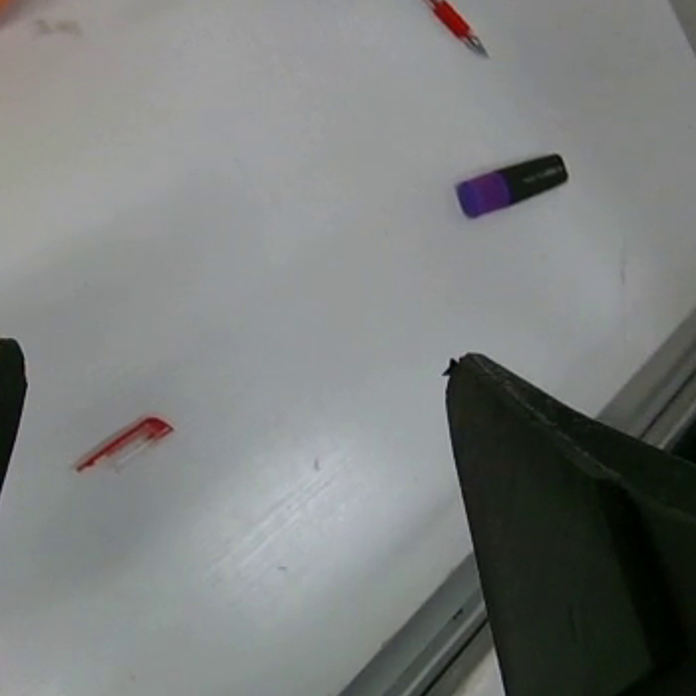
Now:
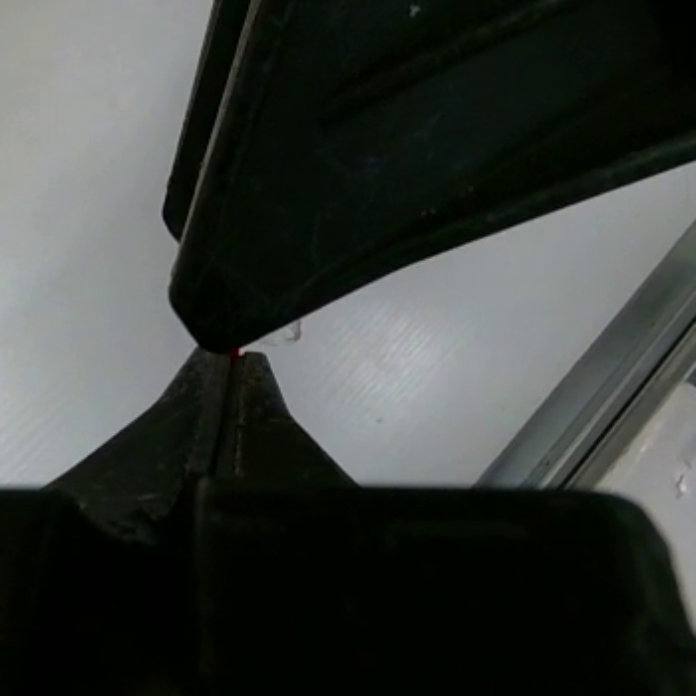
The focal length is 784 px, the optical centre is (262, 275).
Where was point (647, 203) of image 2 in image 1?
[599, 361]
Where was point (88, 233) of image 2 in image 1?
[246, 286]
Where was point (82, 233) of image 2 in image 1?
[242, 285]
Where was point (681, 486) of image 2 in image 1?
hidden
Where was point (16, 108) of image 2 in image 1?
[215, 186]
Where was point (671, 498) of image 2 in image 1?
hidden
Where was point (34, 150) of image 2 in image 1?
[221, 218]
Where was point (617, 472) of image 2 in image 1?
hidden
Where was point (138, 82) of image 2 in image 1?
[293, 190]
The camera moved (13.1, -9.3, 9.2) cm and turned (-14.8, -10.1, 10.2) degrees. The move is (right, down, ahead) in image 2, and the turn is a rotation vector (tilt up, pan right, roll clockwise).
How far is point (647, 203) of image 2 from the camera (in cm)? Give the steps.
Match in image 1: (599, 361)
Lens distortion: small
With the camera's turn undone = (599, 361) rotated by (14.8, 10.1, -10.2) degrees = (778, 74)
Disparity in x = 778 - 647 = 131 px
Pixels from centre = 778 - 262 = 516 px
Depth = (focal length * move right - pixels from centre * move ahead) / disparity = (784 * 13.1 - 516 * 9.2) / 131 = (10270.4 - 4747.2) / 131 = 5523.2 / 131 = 42.2 cm
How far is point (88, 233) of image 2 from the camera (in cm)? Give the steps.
Match in image 1: (246, 286)
Lens distortion: small
With the camera's turn undone = (246, 286) rotated by (14.8, 10.1, -10.2) degrees = (371, 69)
Disparity in x = 371 - 88 = 283 px
Pixels from centre = 371 - 262 = 109 px
Depth = (focal length * move right - pixels from centre * move ahead) / disparity = (784 * 13.1 - 109 * 9.2) / 283 = (10270.4 - 1002.8) / 283 = 9267.6 / 283 = 32.7 cm
